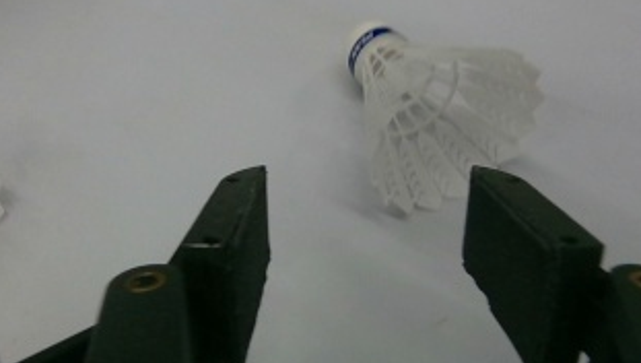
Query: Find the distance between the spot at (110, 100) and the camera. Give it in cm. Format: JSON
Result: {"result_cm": 20.8}
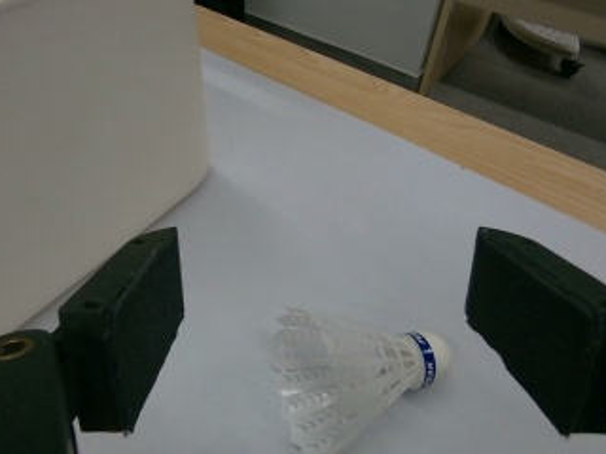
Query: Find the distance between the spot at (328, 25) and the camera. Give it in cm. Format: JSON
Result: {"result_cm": 144.6}
